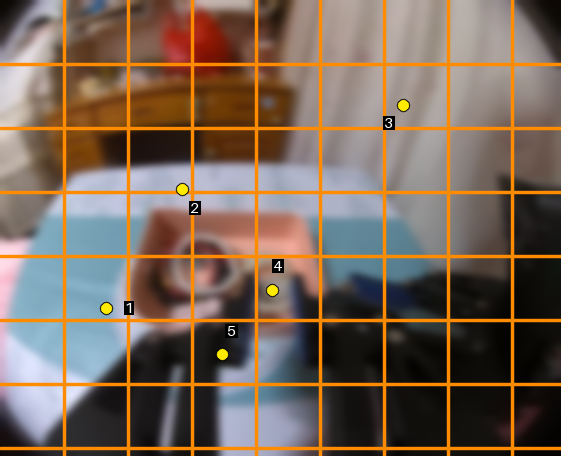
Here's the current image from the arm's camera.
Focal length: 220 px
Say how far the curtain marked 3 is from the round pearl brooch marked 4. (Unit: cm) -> 42.0 cm
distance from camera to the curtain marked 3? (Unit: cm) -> 32.4 cm
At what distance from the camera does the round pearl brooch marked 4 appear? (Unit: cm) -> 13.0 cm
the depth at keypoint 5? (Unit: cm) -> 6.7 cm
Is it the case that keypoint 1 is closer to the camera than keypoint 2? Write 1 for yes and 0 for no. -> 1
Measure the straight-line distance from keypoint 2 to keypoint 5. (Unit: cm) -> 29.8 cm
